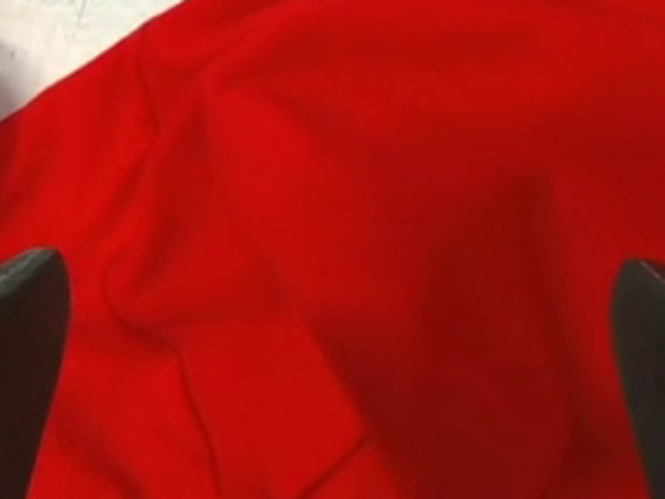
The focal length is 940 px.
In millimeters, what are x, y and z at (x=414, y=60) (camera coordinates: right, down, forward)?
(19, -44, 213)

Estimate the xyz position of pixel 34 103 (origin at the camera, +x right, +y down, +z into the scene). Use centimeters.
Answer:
(-9.3, -4.6, 29.1)

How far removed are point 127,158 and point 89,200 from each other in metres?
0.020

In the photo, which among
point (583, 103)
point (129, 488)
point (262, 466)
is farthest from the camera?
point (129, 488)

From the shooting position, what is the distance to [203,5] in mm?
251

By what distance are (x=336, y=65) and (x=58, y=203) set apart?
11.1 cm

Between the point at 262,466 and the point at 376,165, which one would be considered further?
the point at 262,466

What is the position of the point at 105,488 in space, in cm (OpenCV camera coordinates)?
(-6.4, 6.7, 27.4)

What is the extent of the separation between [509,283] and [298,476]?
0.076m

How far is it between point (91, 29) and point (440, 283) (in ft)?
0.485

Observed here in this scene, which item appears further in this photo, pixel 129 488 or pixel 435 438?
pixel 129 488

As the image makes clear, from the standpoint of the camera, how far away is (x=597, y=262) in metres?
0.198

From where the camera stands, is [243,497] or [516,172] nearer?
[516,172]

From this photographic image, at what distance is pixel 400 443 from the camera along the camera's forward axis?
0.708 ft

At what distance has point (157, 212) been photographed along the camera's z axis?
0.254 m

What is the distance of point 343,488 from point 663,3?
0.135 metres

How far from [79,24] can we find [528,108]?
157 millimetres

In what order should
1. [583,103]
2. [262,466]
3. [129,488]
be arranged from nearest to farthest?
[583,103], [262,466], [129,488]

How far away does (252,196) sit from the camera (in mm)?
219

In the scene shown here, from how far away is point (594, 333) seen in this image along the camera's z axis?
0.199 m

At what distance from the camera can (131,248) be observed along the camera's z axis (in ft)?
0.859

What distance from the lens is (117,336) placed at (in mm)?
275

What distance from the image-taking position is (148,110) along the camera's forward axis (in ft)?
0.864
